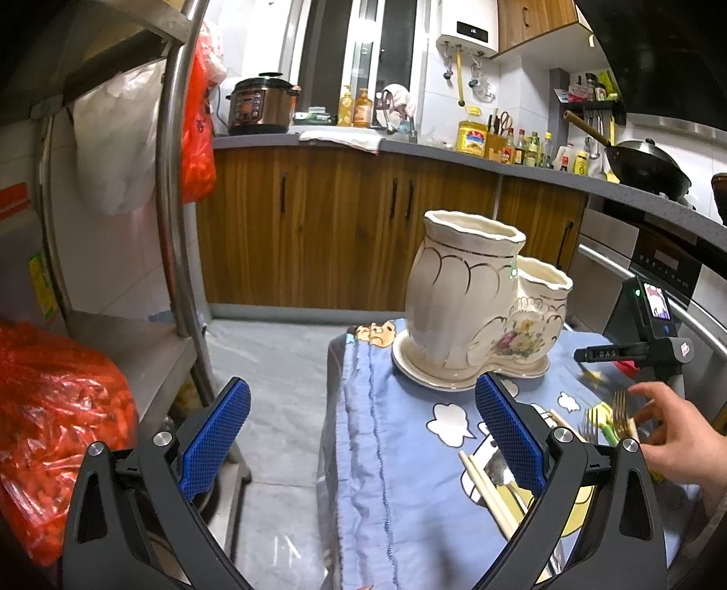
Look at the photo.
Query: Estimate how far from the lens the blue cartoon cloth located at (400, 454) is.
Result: 18.3 cm
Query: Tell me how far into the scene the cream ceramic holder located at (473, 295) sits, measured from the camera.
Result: 18.9 cm
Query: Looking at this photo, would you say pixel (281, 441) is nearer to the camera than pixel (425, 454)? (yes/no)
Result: no
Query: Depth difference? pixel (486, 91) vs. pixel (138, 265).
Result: 59.7 cm
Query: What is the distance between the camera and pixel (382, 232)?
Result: 104.3 cm
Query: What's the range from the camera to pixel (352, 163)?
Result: 90.8 cm
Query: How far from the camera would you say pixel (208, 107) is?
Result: 61.4 cm
